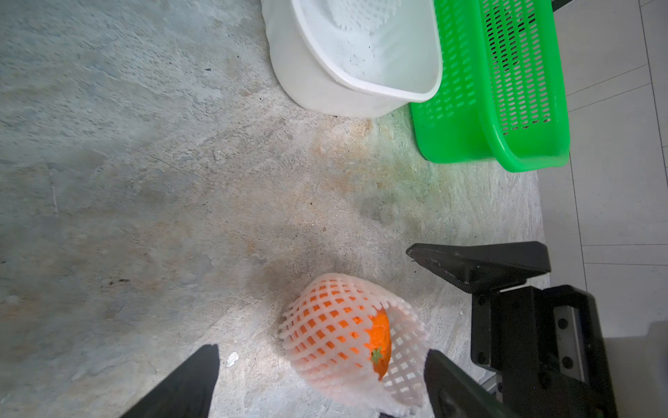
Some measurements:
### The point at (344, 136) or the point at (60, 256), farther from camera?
The point at (344, 136) lies farther out.

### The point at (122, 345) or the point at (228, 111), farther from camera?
The point at (228, 111) lies farther out.

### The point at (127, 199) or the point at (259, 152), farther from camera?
The point at (259, 152) lies farther out.

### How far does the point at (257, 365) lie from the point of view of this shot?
It's about 6.5 in away.

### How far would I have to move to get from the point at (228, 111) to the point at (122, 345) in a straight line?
About 5.9 in apart.

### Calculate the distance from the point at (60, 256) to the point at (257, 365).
It comes to 5.0 in.

